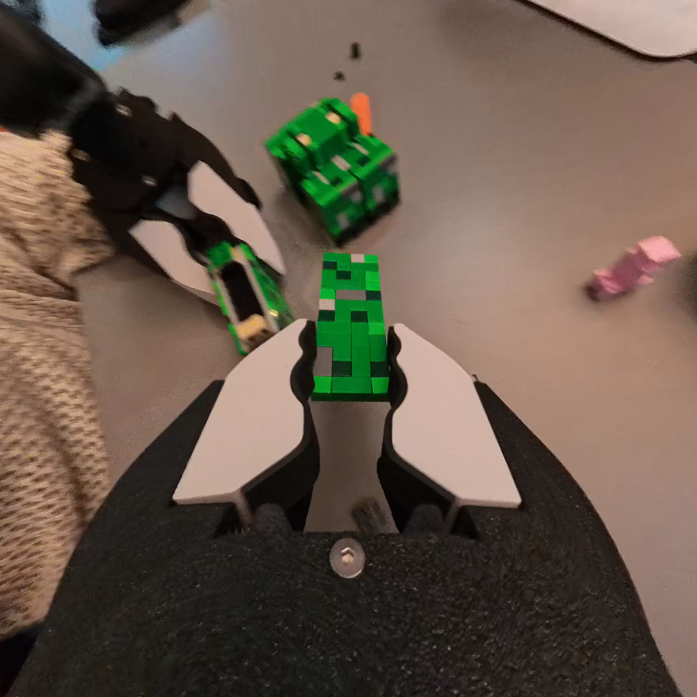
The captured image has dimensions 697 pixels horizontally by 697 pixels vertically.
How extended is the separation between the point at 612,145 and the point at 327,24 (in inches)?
14.01

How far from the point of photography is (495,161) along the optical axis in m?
0.251

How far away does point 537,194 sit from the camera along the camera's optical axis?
0.233 meters

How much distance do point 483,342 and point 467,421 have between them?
0.474ft

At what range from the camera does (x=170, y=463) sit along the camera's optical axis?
0.068 m

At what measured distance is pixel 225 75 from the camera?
0.385 m

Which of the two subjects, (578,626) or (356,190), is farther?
(356,190)

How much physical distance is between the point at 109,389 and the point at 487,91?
0.434 m

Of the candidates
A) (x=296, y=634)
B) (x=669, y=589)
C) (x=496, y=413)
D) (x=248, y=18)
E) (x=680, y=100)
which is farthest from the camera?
(x=248, y=18)

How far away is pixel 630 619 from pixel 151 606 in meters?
0.072

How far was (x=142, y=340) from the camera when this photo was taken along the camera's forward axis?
0.913 ft

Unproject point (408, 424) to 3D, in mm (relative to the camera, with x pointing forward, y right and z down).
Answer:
(78, 16, 20)

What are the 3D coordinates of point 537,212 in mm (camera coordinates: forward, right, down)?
(228, 144, -102)

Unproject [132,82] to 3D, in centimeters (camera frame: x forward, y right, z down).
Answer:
(43.2, -30.5, -37.5)

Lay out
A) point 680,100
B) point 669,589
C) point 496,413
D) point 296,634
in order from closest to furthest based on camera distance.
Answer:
point 296,634, point 496,413, point 669,589, point 680,100

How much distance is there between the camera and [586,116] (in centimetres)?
24.4

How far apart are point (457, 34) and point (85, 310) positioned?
472 millimetres

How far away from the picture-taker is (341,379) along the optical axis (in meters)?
0.129

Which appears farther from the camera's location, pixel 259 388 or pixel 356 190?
pixel 356 190

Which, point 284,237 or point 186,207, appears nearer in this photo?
point 186,207

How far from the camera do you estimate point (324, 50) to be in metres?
0.353

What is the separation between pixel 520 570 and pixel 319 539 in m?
0.033

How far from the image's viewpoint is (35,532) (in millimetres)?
258
